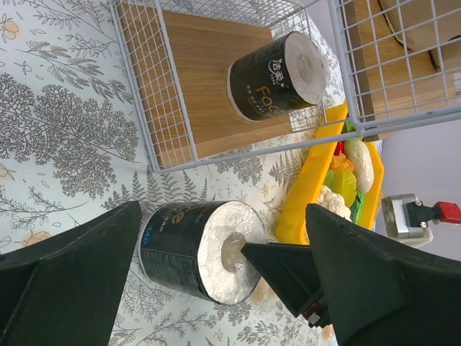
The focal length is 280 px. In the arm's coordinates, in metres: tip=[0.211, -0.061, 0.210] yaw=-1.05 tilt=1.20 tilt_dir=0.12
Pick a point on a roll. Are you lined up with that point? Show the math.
Roll: pixel (191, 241)
Going straight down, the gripper lands at: (87, 213)
Error right in the image ~ 0.059 m
Error up in the image ~ -0.025 m
Image right, in the arm's axes = (cos(yaw), sin(yaw)) = (cos(-1.05), sin(-1.05)) = (0.498, -0.867)
Image up, in the arm's axes = (-sin(yaw), cos(yaw)) = (0.867, 0.498)
Move = error right * image right + error up * image up = 0.059 * (0.498, -0.867) + (-0.025) * (0.867, 0.498) = (0.008, -0.064) m
New position = tip + move = (0.211, -0.061) + (0.008, -0.064) = (0.219, -0.125) m
Length of the move = sqrt(0.008**2 + (-0.064)**2) = 0.064 m
Lined up (within 0.02 m)? 0.064 >= 0.02, so no
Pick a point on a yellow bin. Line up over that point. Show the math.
Yellow bin: pixel (290, 230)
Going straight down, the gripper lands at: (87, 213)
Error right in the image ~ 0.299 m
Error up in the image ~ -0.022 m
Image right, in the arm's axes = (cos(yaw), sin(yaw)) = (cos(-1.05), sin(-1.05)) = (0.498, -0.867)
Image up, in the arm's axes = (-sin(yaw), cos(yaw)) = (0.867, 0.498)
Move = error right * image right + error up * image up = 0.299 * (0.498, -0.867) + (-0.022) * (0.867, 0.498) = (0.130, -0.270) m
New position = tip + move = (0.211, -0.061) + (0.130, -0.270) = (0.341, -0.331) m
Length of the move = sqrt(0.130**2 + (-0.270)**2) = 0.300 m
Lined up before moving (within 0.02 m)? 0.300 >= 0.02, so no
